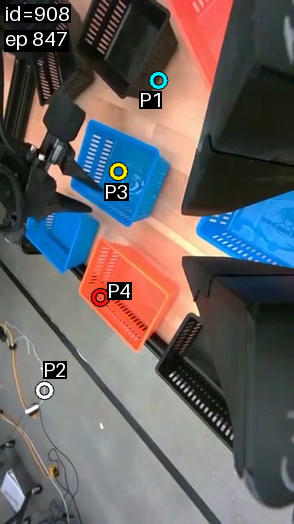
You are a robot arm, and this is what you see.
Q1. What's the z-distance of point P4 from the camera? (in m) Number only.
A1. 0.50

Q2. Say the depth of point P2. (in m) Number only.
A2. 2.18

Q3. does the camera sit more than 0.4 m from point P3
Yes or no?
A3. Yes.

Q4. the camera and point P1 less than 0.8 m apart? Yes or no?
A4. Yes.

